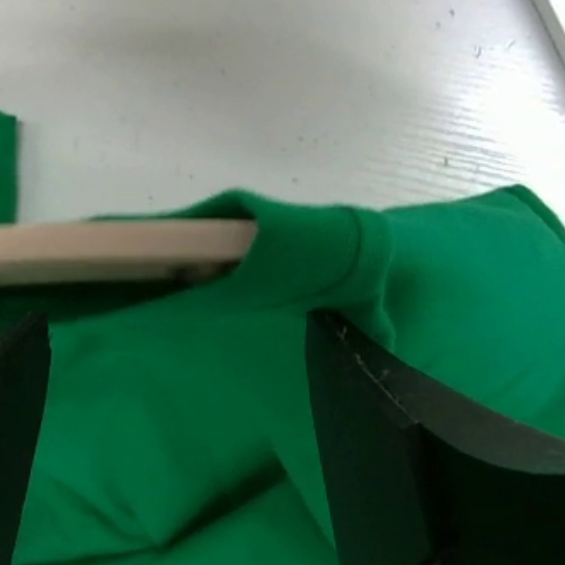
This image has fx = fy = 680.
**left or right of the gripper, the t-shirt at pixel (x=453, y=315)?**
Right, no doubt.

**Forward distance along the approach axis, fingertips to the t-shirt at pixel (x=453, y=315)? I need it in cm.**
1.0 cm along the approach axis.

